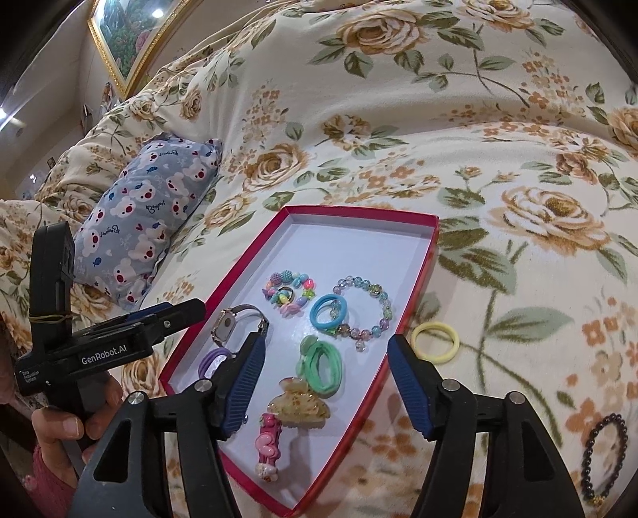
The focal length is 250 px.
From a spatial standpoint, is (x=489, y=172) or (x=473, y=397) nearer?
(x=473, y=397)

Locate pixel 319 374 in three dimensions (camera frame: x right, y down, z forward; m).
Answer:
(-0.003, 0.082, 0.189)

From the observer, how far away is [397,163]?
364 mm

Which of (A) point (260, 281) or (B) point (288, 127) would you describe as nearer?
(A) point (260, 281)

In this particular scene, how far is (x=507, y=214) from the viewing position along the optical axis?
214 millimetres

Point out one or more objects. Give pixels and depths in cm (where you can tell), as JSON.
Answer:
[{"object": "red-rimmed box", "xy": [223, 291], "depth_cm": 28.3}, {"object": "yellow hair tie", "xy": [435, 343]}, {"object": "green hair tie", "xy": [323, 367]}, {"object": "clear bead bracelet", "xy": [371, 315]}, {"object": "blue hair tie", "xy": [329, 313]}, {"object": "pink clip", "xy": [269, 446], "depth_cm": 15.1}]

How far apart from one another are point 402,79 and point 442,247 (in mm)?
352

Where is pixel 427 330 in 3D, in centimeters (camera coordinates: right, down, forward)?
(8.4, 4.6, 18.3)

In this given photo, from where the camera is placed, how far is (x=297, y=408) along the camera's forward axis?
0.510 ft

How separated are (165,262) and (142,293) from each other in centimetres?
10.1

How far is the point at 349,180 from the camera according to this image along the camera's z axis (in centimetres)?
39.7

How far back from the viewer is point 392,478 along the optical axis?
114 millimetres

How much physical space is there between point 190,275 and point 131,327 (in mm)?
346

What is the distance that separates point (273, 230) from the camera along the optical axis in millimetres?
329

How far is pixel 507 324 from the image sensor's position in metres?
0.153

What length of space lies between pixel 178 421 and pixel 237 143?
2.184 ft

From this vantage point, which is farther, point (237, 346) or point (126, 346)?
point (237, 346)

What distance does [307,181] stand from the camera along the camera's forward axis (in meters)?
0.454
